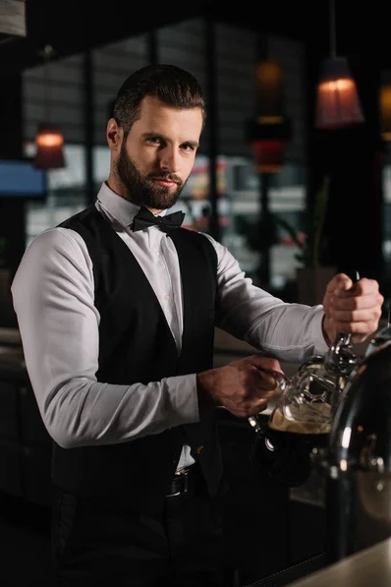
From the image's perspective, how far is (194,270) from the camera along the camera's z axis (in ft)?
5.93

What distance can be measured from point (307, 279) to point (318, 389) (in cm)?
421

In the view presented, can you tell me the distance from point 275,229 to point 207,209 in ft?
4.19

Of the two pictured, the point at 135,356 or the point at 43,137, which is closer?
the point at 135,356

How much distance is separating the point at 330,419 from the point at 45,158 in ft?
24.4

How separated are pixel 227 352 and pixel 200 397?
2.11 m

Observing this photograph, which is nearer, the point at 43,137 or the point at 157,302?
the point at 157,302

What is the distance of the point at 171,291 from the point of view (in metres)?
1.75

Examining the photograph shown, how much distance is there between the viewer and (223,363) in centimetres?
322

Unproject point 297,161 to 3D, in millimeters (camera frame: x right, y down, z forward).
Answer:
(1488, -1926, 12126)

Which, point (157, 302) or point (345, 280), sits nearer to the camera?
point (345, 280)

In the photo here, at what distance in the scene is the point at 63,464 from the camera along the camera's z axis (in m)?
1.71

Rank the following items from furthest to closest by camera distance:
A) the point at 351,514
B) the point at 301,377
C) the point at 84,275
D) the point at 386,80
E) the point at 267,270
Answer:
the point at 267,270 > the point at 386,80 > the point at 84,275 > the point at 301,377 > the point at 351,514

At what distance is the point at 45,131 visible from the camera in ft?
27.0

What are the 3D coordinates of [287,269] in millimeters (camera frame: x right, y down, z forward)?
(1226, -315, 11063)

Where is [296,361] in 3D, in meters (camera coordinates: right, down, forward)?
(0.22, 0.14, 1.77)

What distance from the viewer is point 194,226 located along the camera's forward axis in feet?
21.1

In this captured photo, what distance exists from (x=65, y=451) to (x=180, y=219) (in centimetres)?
55

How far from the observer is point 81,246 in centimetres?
162

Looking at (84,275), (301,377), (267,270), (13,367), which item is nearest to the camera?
(301,377)

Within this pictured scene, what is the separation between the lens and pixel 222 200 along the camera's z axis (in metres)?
11.0

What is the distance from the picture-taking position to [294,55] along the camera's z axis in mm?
12182

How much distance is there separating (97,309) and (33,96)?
9.63m
